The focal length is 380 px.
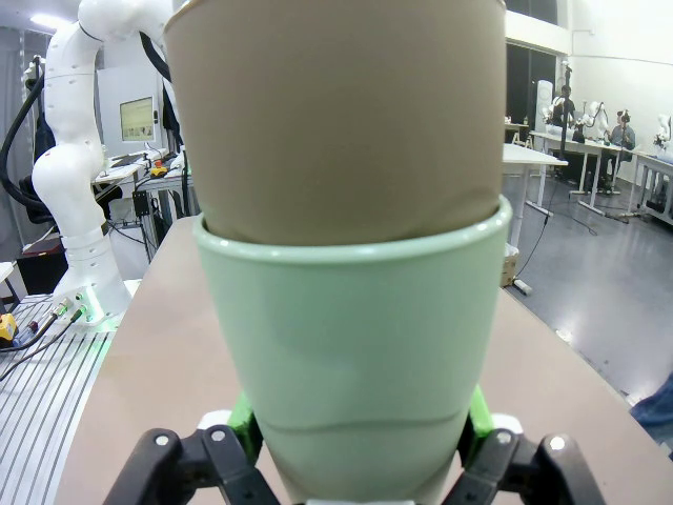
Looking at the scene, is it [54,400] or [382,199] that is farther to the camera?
[54,400]

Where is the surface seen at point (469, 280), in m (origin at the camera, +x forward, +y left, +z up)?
(0.066, -0.024, -0.003)

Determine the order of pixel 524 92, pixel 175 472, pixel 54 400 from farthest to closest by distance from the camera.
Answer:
pixel 524 92 → pixel 54 400 → pixel 175 472

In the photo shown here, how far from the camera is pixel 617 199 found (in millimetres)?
4202

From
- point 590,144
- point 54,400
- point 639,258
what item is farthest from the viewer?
point 590,144

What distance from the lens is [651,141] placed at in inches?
139.90

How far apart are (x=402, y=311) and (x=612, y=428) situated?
403 millimetres

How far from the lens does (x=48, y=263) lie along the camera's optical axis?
1754mm

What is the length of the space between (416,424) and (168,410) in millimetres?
366

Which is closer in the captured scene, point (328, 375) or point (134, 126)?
point (328, 375)

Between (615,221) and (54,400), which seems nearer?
(54,400)

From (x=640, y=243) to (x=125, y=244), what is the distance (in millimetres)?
4685

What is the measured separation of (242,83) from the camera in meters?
0.052

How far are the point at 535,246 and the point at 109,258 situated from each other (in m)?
3.216

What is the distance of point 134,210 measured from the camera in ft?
7.791

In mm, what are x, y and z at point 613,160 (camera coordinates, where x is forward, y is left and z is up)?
(4131, -3896, 1474)

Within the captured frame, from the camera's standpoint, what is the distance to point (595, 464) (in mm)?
264

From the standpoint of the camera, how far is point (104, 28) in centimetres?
50.0

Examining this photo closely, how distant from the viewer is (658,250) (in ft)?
9.383

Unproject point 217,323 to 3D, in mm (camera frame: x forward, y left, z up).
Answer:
(518, 171, -83)

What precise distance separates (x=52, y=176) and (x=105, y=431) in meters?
0.492

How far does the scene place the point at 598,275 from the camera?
2490 mm

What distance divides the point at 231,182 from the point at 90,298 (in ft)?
2.794
